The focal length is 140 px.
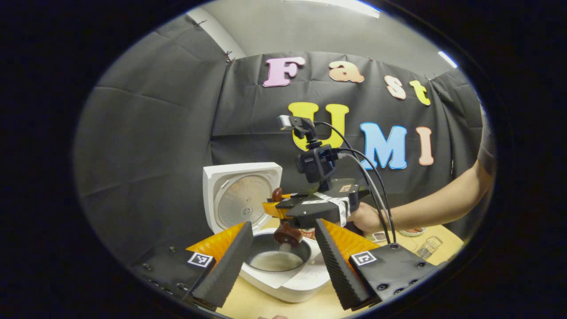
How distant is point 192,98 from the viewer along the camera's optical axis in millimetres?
629

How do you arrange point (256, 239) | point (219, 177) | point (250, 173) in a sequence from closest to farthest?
point (219, 177), point (250, 173), point (256, 239)

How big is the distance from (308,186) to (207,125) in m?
0.769

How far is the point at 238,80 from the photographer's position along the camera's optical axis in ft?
2.770

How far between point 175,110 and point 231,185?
622 mm

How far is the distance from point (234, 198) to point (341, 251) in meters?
0.314

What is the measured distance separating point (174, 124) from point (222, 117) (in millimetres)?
352

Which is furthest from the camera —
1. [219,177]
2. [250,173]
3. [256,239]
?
[256,239]

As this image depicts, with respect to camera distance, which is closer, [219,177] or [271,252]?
[219,177]

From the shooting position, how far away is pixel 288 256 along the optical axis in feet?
1.371

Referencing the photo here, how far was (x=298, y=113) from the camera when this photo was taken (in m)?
0.793

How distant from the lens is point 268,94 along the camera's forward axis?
2.699 feet

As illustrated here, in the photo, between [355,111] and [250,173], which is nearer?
[250,173]

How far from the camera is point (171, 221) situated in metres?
0.495

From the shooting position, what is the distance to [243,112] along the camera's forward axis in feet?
2.758

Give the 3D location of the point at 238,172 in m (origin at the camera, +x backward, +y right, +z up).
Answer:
(-0.315, -0.102, -0.025)

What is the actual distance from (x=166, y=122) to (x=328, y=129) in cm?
89.7

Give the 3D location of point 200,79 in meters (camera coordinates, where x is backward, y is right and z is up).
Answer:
(-0.651, -0.537, 0.620)

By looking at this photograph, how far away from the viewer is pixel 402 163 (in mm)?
719

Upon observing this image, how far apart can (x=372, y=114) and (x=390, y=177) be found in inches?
19.14

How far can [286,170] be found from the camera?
2.728 feet

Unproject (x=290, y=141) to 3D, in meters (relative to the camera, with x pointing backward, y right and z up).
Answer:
(-0.818, 0.045, 0.144)
